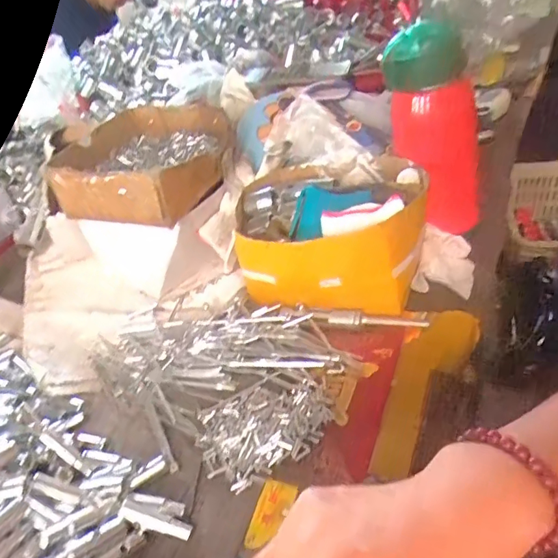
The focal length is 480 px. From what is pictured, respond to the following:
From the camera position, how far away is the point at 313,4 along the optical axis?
105.5 cm

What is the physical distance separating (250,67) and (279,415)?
0.618 metres

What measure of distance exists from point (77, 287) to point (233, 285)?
22.6 centimetres

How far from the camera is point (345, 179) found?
49.5 centimetres

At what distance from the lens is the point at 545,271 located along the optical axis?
88.9 cm

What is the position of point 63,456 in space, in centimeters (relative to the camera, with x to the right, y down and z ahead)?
(-16.6, 13.7, 37.0)

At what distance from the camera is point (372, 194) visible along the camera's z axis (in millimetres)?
439

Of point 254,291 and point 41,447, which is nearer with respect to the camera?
point 41,447

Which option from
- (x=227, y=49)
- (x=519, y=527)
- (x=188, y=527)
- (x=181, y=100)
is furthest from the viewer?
(x=227, y=49)

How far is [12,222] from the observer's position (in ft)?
2.309

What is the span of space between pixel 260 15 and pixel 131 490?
863mm

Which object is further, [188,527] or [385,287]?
[385,287]

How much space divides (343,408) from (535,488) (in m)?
0.158

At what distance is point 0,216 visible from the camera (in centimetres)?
71.5

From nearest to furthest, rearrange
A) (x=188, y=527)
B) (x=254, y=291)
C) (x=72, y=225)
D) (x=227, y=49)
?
(x=188, y=527)
(x=254, y=291)
(x=72, y=225)
(x=227, y=49)

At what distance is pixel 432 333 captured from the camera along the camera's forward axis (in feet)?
1.324

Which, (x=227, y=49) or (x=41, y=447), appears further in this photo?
(x=227, y=49)

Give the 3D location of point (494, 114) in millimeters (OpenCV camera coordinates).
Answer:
(329, -250, 732)

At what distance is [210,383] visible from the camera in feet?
1.382

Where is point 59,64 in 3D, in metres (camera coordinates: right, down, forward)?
(-0.354, -0.346, 0.775)

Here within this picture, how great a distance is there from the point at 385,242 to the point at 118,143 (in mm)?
394

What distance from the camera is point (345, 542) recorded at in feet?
0.677

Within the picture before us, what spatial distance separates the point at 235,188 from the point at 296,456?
301 millimetres
